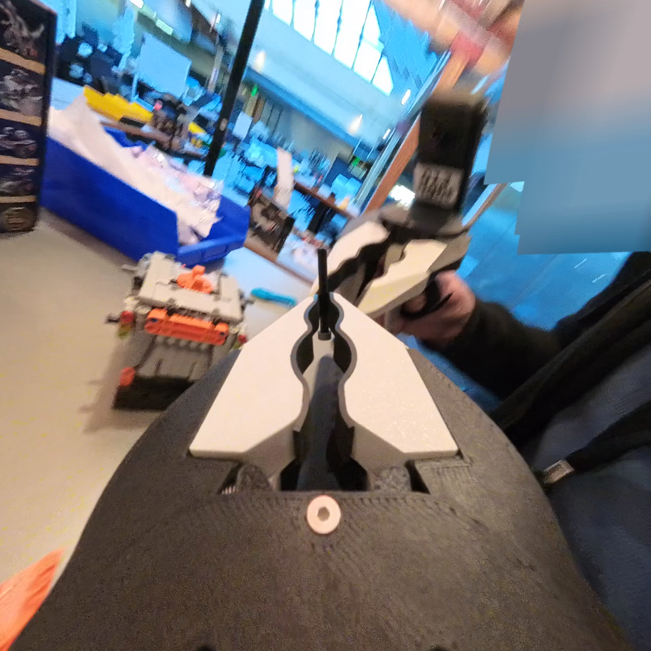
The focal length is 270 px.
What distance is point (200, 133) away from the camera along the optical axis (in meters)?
3.273

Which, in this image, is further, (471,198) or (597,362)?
(471,198)

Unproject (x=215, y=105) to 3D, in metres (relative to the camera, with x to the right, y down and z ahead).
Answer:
(-1.486, -2.984, 3.700)

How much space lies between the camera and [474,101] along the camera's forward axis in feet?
0.577

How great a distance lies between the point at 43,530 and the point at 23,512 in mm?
16

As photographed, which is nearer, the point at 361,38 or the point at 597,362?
the point at 597,362

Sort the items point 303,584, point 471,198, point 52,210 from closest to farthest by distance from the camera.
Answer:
1. point 303,584
2. point 52,210
3. point 471,198

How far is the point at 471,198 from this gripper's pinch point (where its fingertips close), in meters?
4.919

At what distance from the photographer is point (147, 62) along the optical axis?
4.508 metres

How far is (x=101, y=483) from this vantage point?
0.183m

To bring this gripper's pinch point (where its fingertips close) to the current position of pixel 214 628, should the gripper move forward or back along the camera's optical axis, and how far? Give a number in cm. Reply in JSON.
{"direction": "back", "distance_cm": 11.4}

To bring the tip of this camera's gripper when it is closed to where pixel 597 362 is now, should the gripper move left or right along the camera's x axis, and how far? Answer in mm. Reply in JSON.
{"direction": "right", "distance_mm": 249}

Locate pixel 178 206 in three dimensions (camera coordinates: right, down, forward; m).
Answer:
(-0.207, -0.167, 0.384)

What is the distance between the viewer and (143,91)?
452.9cm

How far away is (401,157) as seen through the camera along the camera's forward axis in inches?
139.29

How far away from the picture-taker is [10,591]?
131 millimetres

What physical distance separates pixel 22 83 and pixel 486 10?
4320 mm

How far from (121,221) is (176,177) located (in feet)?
0.601

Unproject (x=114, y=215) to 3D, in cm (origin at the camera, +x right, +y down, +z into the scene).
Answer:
(-28.0, -14.6, 36.3)

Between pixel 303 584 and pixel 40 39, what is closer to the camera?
pixel 303 584

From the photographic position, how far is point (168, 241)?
362 millimetres

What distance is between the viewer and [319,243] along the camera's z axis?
2.497 m

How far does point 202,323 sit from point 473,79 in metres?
5.157

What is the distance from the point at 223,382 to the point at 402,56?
606.0 centimetres

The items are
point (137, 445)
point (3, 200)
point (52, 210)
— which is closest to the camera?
point (137, 445)

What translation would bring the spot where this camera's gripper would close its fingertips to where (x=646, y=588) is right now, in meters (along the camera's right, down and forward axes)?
(0.181, 0.164, 0.002)

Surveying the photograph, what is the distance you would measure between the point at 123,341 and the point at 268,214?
5.417 ft
